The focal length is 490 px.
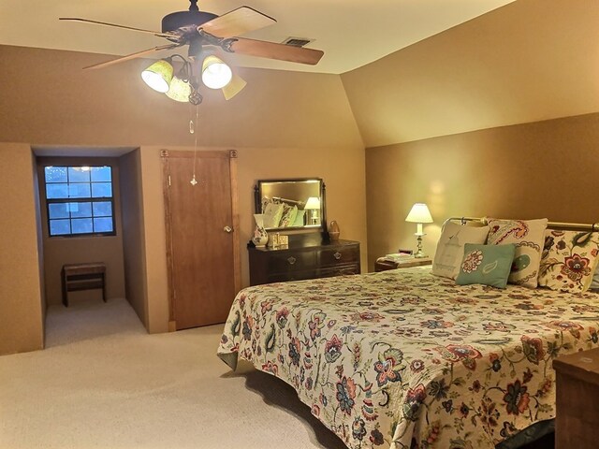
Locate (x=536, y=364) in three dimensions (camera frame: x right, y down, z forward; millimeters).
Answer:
(1116, 658, 2303)

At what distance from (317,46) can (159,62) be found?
1.63 m

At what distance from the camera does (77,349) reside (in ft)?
14.6

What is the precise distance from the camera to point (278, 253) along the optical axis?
4.93 meters

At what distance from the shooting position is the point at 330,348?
255 cm

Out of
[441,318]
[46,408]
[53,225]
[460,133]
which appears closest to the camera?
[441,318]

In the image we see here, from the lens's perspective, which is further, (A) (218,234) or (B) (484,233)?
(A) (218,234)

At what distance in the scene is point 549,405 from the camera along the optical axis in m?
2.36

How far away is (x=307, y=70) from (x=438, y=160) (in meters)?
1.56

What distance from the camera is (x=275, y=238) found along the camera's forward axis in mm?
5129

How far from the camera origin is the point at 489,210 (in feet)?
14.2

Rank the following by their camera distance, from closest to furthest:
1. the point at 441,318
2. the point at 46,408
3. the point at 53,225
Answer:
the point at 441,318, the point at 46,408, the point at 53,225

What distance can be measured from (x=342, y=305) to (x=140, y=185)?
8.99ft

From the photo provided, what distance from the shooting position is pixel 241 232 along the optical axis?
5.29m

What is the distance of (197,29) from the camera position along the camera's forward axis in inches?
90.4

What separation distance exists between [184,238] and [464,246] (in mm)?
2729

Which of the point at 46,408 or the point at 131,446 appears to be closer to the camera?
the point at 131,446

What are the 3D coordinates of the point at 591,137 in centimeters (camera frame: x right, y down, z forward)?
(208, -62, 349)

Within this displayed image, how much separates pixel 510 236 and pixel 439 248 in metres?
0.58

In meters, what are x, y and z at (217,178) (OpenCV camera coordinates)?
(-0.85, -0.48, 5.11)

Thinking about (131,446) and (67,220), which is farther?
(67,220)

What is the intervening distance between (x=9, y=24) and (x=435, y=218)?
3904 millimetres

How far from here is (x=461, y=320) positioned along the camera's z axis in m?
2.63
